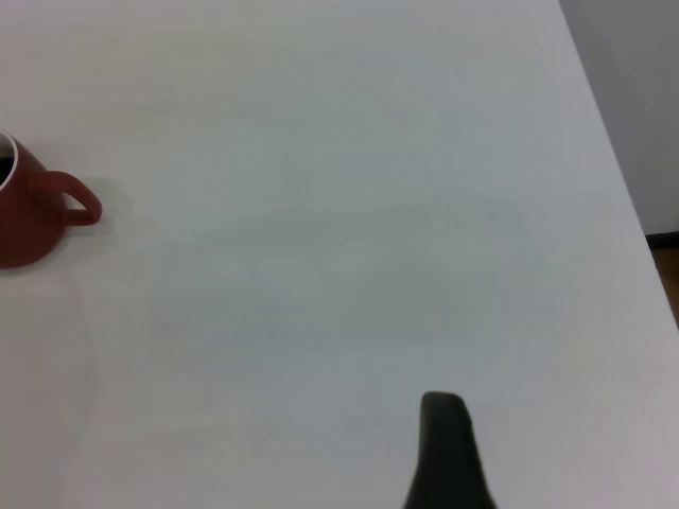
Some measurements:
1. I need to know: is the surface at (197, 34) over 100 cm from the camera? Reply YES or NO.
NO
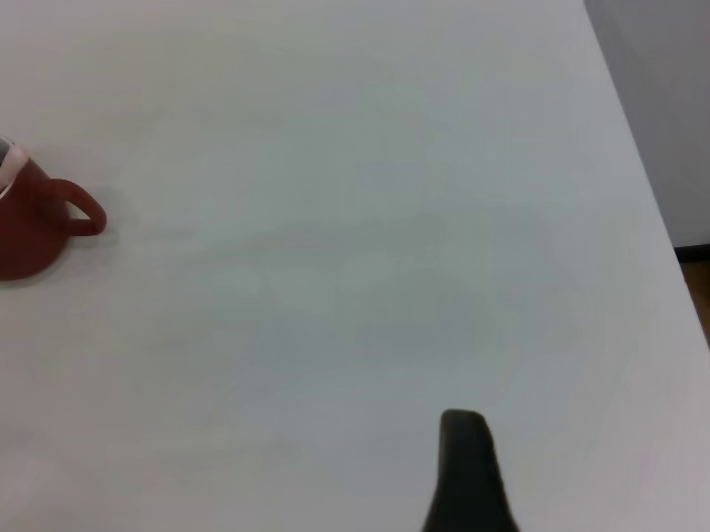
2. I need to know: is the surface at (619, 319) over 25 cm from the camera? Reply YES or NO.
YES
